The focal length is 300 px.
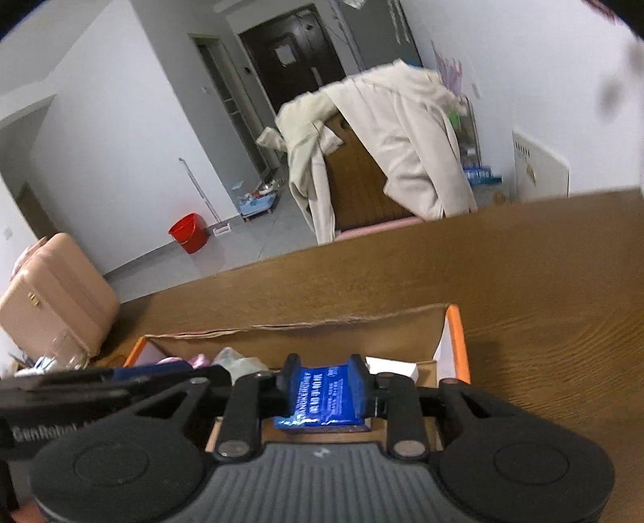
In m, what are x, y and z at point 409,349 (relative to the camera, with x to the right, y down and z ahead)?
(0.068, 0.046, 0.226)

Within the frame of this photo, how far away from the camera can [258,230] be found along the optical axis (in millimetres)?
2418

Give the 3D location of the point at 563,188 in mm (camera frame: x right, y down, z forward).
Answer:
(759, -325, 677)

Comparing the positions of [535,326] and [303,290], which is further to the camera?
[303,290]

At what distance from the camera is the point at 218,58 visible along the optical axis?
8.845 feet

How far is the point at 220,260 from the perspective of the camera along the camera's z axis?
2296 millimetres

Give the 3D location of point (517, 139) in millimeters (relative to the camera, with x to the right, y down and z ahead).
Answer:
(776, -605, 900)

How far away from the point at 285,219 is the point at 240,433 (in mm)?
2426

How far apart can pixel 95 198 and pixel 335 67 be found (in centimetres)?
349.5

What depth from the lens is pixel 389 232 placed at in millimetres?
394

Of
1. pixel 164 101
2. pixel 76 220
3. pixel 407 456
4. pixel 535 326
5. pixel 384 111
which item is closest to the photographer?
pixel 407 456

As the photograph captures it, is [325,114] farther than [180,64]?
No

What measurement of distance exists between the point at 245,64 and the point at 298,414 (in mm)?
4582

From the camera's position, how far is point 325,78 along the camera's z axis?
11.324ft

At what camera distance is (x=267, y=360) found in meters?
0.266

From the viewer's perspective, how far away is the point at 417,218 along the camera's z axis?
83.6 cm

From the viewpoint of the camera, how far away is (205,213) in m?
2.647

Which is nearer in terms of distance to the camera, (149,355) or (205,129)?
(149,355)

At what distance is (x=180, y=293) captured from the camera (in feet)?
1.642

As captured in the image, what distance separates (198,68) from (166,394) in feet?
10.912

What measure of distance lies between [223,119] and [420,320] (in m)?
3.190

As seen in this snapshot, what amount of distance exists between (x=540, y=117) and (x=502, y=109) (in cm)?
32.8

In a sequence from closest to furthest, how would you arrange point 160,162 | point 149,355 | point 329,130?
point 149,355 < point 329,130 < point 160,162
